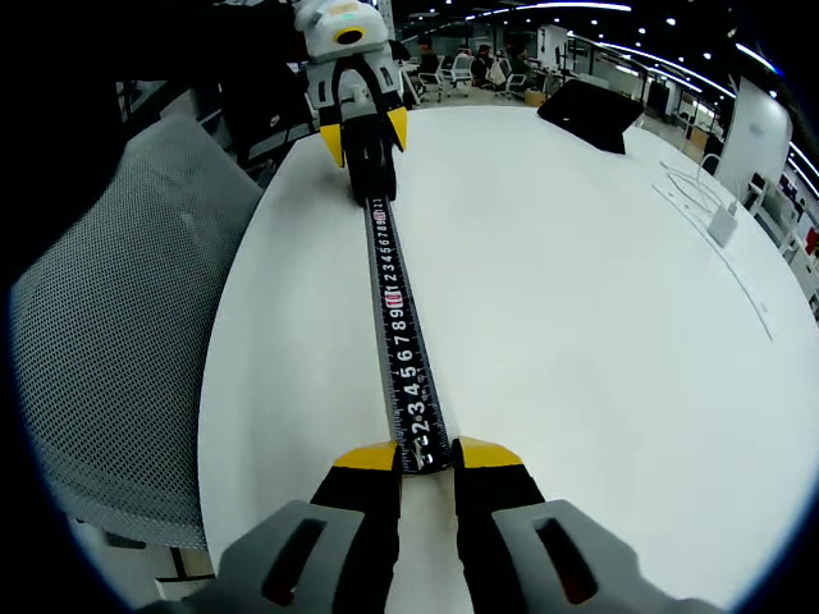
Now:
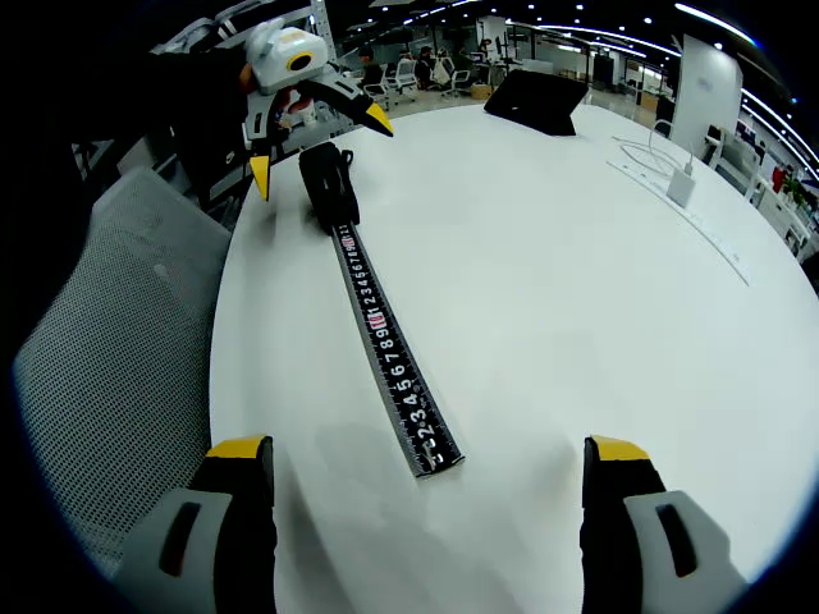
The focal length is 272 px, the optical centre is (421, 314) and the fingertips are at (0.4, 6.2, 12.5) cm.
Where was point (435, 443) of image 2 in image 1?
[427, 442]
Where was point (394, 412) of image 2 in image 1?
[392, 399]
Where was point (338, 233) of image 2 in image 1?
[371, 206]
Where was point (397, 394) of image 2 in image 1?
[398, 380]
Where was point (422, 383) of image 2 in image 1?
[428, 374]
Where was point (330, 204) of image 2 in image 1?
[368, 175]
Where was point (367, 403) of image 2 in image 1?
[366, 383]
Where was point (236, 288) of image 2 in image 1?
[257, 246]
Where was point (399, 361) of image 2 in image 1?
[408, 346]
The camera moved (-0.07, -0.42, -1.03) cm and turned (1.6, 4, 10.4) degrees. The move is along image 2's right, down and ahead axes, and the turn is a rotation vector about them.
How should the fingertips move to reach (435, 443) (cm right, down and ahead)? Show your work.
Same point in image 1: (427, 442)
Lens distortion: small
Corrected for the turn = (427, 442) rotated by (-1.6, -4, -10.4) degrees = (432, 450)
Parallax in y = 450 - 443 = 7 px, too small to triangulate
Depth by eye ≈ 12.5 cm
Right of the camera ≈ 0.7 cm
Down from the camera ≈ 6.5 cm
From the fingertips = (right, down, depth) - fingertips = (0.7, 6.5, 12.5) - (0.4, 6.2, 12.5) = (0.3, 0.3, 0.0) cm
If I closed now, would that point be between the fingertips? yes
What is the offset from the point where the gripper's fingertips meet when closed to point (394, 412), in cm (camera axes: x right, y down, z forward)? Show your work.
Same point in image 1: (392, 399)
Lens distortion: small
Corrected for the turn = (392, 399) rotated by (-1.6, -4, -10.4) degrees = (389, 414)
Parallax in x = 389 - 394 = -5 px, too small to triangulate
Depth by eye ≈ 14.0 cm
Right of the camera ≈ -1.4 cm
Down from the camera ≈ 5.3 cm
From the fingertips = (right, down, depth) - fingertips = (-1.4, 5.3, 14.0) - (0.4, 6.2, 12.5) = (-1.8, -0.9, 1.5) cm
If I closed now, would that point be between the fingertips? maybe
